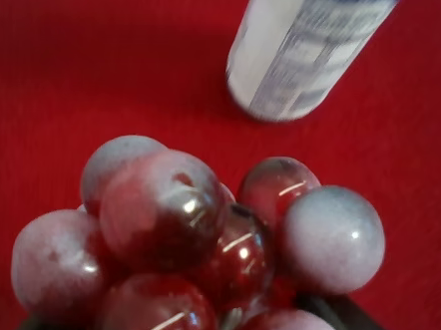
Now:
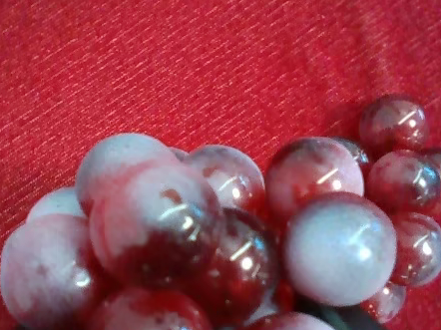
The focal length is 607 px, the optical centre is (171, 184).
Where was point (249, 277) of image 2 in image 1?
moved
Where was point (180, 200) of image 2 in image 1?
moved
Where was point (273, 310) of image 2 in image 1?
on the gripper
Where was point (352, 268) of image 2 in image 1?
moved
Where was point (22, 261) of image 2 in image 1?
moved
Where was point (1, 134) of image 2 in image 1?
hidden
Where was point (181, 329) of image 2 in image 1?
moved
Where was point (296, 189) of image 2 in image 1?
moved
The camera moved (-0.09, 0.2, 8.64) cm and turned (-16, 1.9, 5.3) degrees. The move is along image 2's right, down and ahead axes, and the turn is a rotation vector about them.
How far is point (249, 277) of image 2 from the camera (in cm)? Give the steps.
In image 1: it moved, so can't triangulate
Depth: about 9.0 cm
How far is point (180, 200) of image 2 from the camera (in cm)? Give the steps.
In image 1: it moved, so can't triangulate
Depth: about 8.5 cm
